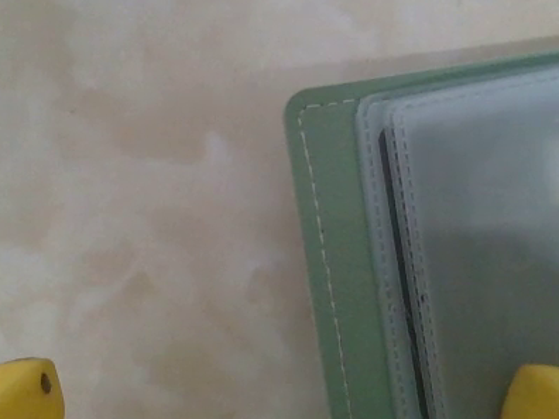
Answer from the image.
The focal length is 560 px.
The spot at (427,270) has a depth from the camera of 9.8 cm.
The spot at (34,315) lies at roughly 11.6 cm from the camera.
The distance from the camera to the spot at (476,336) comes out to 9.8 cm.
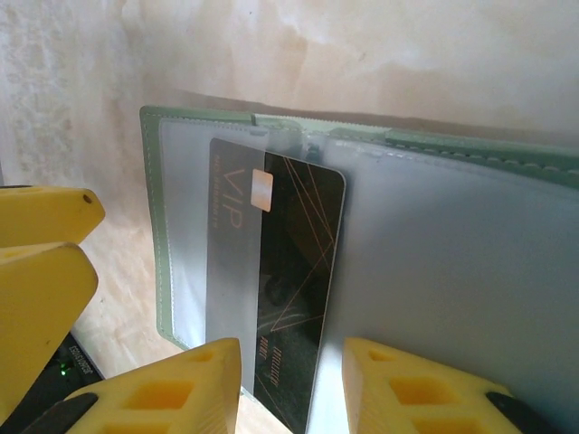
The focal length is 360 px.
The spot at (507,298) has a depth from the camera of 6.7 cm.
The spot at (65,108) lies at roughly 23.1 cm from the camera.
The distance from the camera to the spot at (517,84) comes out to 6.3 cm.
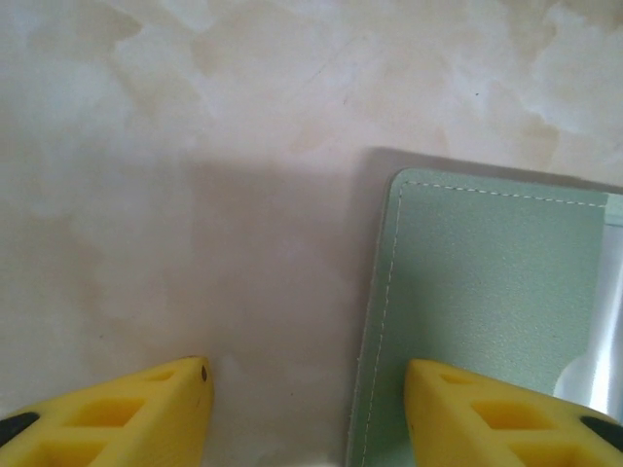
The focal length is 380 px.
The spot at (92,108) has a depth from the camera of 8.6 cm.
The spot at (199,294) lies at roughly 9.3 cm from the camera.
The distance from the camera to the spot at (64,345) comes out to 9.0 cm.
